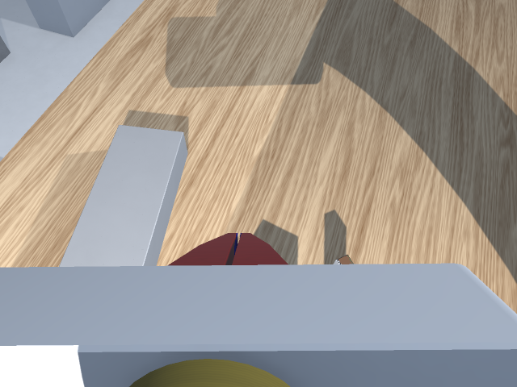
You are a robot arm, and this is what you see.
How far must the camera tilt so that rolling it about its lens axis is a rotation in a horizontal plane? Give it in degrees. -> 32
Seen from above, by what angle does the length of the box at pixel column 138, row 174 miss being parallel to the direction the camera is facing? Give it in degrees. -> 4
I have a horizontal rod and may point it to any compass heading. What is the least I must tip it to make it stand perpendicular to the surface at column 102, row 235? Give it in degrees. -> 90
